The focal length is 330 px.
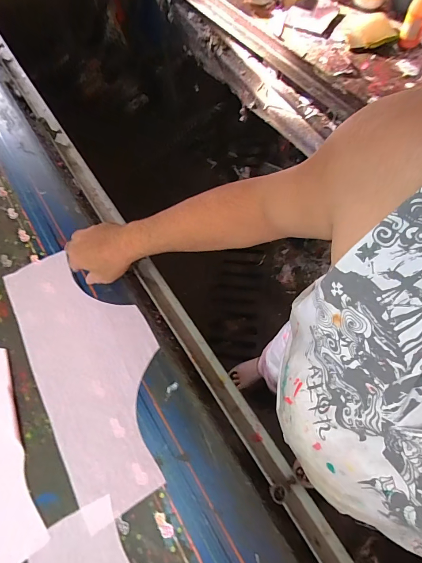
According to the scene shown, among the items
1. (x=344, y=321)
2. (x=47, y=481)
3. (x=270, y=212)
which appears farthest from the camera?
(x=47, y=481)

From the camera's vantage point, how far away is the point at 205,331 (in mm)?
1508

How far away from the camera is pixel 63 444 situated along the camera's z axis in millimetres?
539

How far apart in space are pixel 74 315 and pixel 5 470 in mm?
254

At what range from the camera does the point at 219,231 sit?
49.2 centimetres

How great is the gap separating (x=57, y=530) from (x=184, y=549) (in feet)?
0.60

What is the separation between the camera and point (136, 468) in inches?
20.09

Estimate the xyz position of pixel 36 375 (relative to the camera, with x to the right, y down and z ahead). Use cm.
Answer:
(-29.5, 16.1, 58.6)

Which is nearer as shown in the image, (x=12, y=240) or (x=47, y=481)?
(x=47, y=481)

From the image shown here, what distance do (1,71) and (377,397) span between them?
4.185 feet

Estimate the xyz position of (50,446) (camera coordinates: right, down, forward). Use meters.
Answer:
(-0.250, 0.261, 0.539)

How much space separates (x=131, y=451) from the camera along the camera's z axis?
52.2 cm

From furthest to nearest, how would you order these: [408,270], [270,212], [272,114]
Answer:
1. [272,114]
2. [270,212]
3. [408,270]

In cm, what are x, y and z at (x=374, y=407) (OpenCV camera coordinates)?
(14.7, 11.3, 28.4)

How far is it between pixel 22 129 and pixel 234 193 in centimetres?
71.7

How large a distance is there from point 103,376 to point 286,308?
107.5 cm

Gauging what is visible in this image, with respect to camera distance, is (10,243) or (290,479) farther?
(10,243)

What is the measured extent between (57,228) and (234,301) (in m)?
1.02

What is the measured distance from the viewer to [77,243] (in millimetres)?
561

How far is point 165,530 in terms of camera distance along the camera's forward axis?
0.47 metres

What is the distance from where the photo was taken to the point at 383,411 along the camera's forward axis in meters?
0.27

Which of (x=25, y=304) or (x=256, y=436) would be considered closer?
(x=256, y=436)

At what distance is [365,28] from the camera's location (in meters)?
0.89
